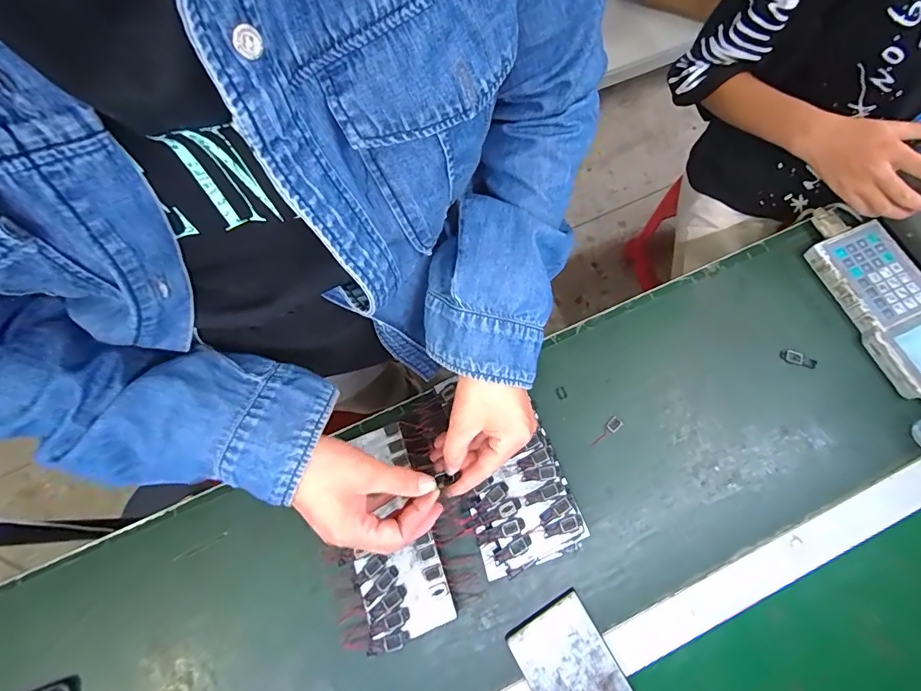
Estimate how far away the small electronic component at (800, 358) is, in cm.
55.0
